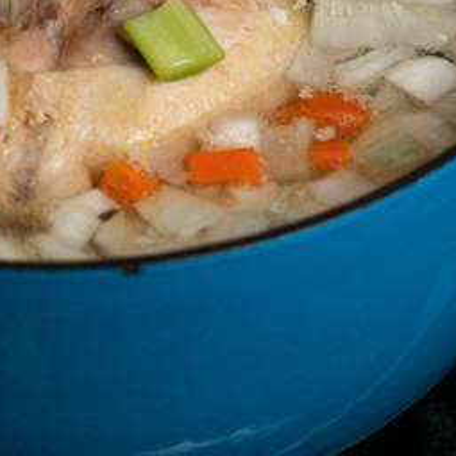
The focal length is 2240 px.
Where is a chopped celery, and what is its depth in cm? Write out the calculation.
Pixel: (174, 40)
Edge pixels: (124, 22), (219, 61)
Size in pixels = √((219 − 124)² + (61 − 22)²) = 103 px
Physical size ≈ 2.3 cm
Depth = focal length × physical size ÷ size in pixels = 2240 × 2.3 ÷ 103 = 50.0 cm
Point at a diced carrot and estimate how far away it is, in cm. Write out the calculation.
Pixel: (328, 111)
Edge pixels: (283, 108), (369, 117)
Size in pixels = √((369 − 283)² + (117 − 108)²) = 86 px
Physical size ≈ 1.9 cm
Depth = focal length × physical size ÷ size in pixels = 2240 × 1.9 ÷ 86 = 49.5 cm
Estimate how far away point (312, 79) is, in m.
0.515
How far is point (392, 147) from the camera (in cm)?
49.5
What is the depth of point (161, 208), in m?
0.482
